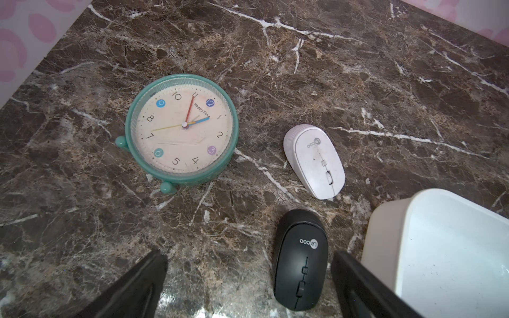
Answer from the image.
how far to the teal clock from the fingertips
153 mm.
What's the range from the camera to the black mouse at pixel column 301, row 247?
190 mm.
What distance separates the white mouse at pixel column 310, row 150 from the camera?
221 mm.
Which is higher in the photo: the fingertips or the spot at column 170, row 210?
The spot at column 170, row 210.
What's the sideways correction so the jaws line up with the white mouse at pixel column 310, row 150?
Right 76 mm.
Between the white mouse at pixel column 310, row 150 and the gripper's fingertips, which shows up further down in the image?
The gripper's fingertips.
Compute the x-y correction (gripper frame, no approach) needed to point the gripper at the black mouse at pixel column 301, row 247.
Right 56 mm and down 77 mm.
